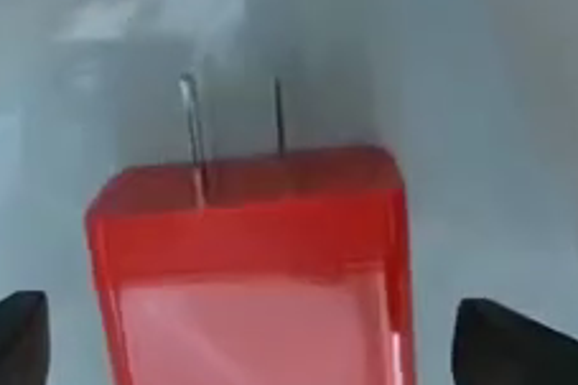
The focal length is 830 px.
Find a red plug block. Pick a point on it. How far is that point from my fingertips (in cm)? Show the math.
Where the fingertips would meet: at (247, 330), depth ≈ 11.0 cm
Red plug block: at (258, 345), depth ≈ 11.6 cm
Forward = object depth - fingertip depth = 11.6 - 11.0 = 0.6 cm
Right of the fingertips ≈ 0.2 cm
Down from the fingertips ≈ 0.3 cm
Distance = sqrt(forward^2 + right^2 + down^2) = sqrt(0.6^2 + 0.2^2 + 0.3^2) = 0.7 cm
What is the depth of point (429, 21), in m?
0.131
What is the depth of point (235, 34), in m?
0.136
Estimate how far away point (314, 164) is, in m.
0.128
